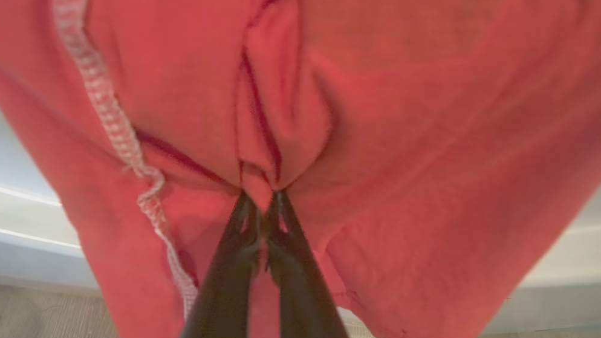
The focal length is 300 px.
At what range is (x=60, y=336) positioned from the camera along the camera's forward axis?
0.28m

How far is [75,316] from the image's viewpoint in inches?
11.72

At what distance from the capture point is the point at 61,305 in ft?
0.98

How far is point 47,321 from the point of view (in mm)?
288
